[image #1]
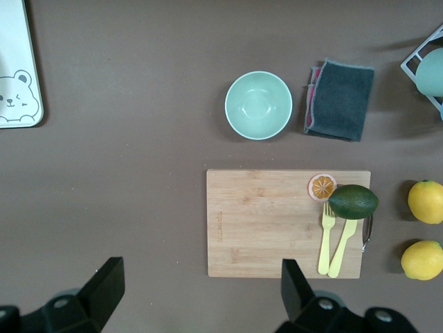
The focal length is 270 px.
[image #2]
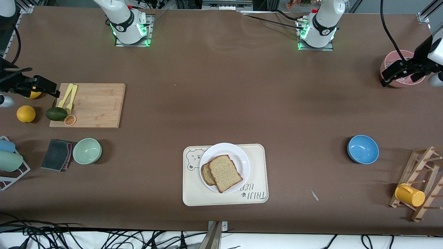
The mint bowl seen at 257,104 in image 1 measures 4.7 in across.
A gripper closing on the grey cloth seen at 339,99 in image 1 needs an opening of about 4.7 in.
